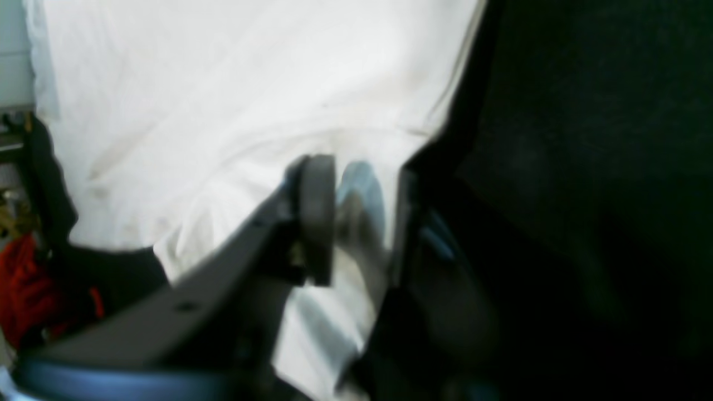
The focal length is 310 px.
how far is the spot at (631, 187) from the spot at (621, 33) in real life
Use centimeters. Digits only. 3.3
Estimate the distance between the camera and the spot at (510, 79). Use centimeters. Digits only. 7.8
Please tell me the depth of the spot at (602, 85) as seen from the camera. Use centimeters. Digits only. 6.8
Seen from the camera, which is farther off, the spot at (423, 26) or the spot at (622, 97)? spot at (423, 26)
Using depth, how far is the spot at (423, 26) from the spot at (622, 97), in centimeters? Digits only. 5.2
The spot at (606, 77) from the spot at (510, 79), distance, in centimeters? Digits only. 2.0
